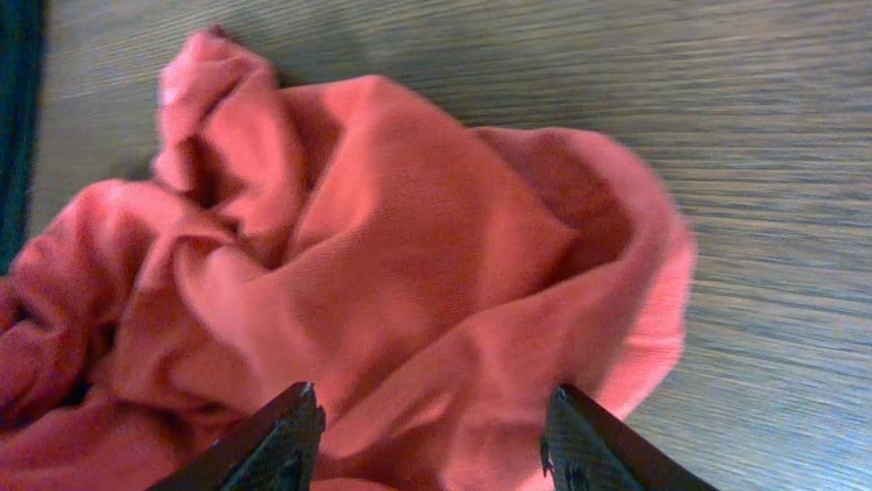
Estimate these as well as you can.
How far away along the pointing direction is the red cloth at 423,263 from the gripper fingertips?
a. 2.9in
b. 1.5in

b.

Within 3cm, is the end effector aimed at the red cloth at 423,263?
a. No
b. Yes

b.

